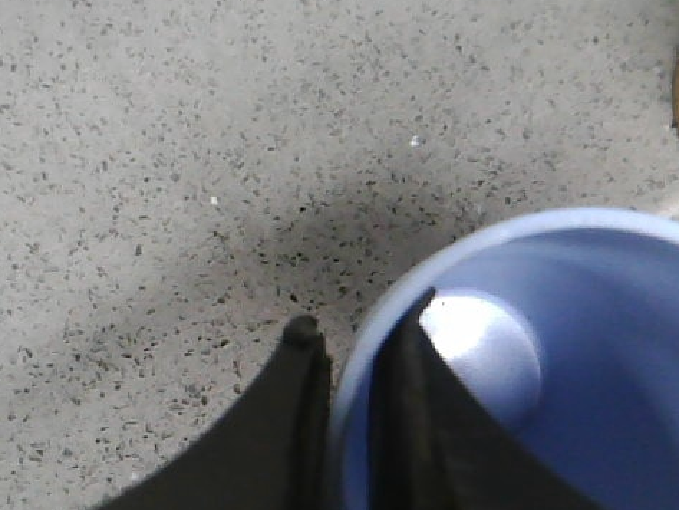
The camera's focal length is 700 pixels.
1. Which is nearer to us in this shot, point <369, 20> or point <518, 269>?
point <518, 269>
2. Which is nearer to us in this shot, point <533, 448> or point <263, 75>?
point <533, 448>
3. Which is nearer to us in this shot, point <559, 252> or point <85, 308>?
point <559, 252>
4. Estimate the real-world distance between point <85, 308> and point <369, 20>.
138 millimetres
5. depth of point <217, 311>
232 millimetres
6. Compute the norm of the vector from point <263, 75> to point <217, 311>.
83 millimetres
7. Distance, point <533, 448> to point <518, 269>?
50 millimetres
